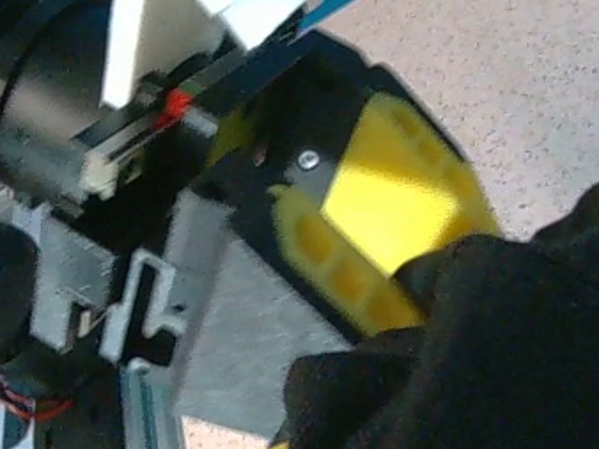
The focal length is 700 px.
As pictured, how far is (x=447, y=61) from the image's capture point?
52.7cm

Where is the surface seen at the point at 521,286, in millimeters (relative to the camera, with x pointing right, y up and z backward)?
(24, -7, -75)

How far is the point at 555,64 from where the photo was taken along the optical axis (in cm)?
47.0

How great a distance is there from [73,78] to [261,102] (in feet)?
0.15

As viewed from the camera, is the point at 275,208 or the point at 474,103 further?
the point at 474,103

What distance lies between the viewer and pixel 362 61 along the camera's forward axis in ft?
0.65

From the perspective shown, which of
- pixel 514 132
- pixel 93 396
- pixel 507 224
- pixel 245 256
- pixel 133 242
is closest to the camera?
pixel 245 256

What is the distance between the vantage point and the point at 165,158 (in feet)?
0.53

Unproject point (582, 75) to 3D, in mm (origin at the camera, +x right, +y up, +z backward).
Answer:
(188, 99, -453)

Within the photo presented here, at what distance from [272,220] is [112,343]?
0.187ft

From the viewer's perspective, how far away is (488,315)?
0.07 meters

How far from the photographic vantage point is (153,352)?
0.558 feet

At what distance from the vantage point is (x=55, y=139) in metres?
0.17

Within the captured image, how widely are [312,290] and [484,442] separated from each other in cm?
7.1

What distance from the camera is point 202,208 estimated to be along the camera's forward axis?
5.34 inches

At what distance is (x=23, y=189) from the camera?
7.09 inches

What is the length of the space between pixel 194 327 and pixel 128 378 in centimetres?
37.1

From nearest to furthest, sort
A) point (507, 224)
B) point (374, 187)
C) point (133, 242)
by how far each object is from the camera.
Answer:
point (133, 242) < point (374, 187) < point (507, 224)

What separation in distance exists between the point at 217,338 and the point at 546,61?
406 mm

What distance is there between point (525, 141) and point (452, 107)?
6.8 cm

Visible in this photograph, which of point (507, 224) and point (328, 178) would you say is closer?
point (328, 178)

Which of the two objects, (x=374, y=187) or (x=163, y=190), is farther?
(x=374, y=187)

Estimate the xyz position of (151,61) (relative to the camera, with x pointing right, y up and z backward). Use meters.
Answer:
(-0.034, 0.037, -0.160)
